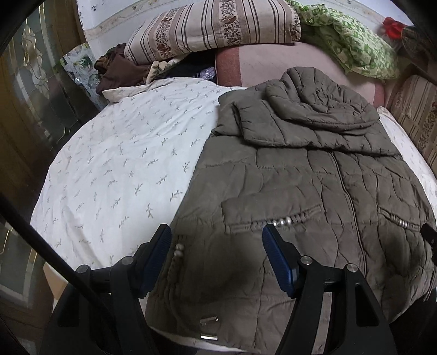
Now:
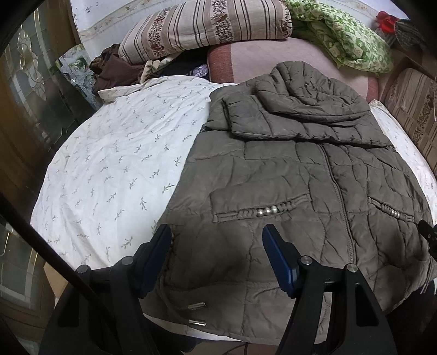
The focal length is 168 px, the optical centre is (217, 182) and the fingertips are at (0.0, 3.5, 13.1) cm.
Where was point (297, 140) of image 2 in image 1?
[308, 148]
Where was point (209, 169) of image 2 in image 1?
[220, 176]
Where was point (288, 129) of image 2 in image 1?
[301, 137]
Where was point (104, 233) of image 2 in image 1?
[107, 240]
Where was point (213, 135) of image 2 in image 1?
[224, 141]
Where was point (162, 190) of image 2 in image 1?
[170, 197]
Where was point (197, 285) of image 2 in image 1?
[209, 299]
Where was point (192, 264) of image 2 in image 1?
[204, 278]
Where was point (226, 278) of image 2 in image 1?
[239, 292]
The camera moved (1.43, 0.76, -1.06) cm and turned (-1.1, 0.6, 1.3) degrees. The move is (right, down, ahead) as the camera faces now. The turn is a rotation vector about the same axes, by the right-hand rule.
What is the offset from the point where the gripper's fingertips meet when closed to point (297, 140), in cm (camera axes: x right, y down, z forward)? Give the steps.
Same point in image 1: (308, 148)
Lens distortion: too large to triangulate
Estimated depth ≈ 29.0 cm
Right of the camera ≈ 15.2 cm
Down from the camera ≈ -8.0 cm
From the fingertips = (right, down, depth) - fingertips = (15.2, -8.0, 29.0) - (0.0, 3.5, 13.1) = (15.2, -11.5, 15.9) cm
Would closing now pinch that exact spot? no
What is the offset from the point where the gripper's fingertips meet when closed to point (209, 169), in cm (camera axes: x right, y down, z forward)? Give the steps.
Same point in image 1: (220, 176)
Lens distortion: small
Without the rotation = (220, 176) rotated by (1.1, -0.6, -1.3) degrees = (218, 173)
Parallax in x = 218 - 209 = 9 px, too small to triangulate
Estimated depth ≈ 26.0 cm
Right of the camera = (x - centre x) × depth / focal length = (209 - 217) × 26.0 / 168 = -1.2 cm
Down from the camera = (y - centre y) × depth / focal length = (169 - 182) × 26.0 / 168 = -2.0 cm
From the fingertips = (right, down, depth) - fingertips = (-1.2, -2.0, 26.0) - (0.0, 3.5, 13.1) = (-1.2, -5.5, 12.9) cm
Would closing now pinch that exact spot? no
